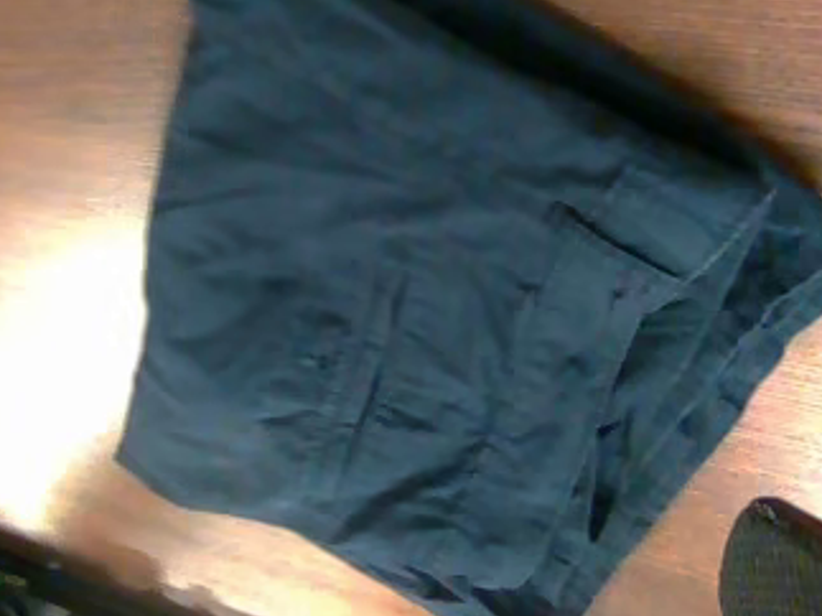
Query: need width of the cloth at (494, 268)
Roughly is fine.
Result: The width across the cloth at (494, 268) works out to 26 centimetres.
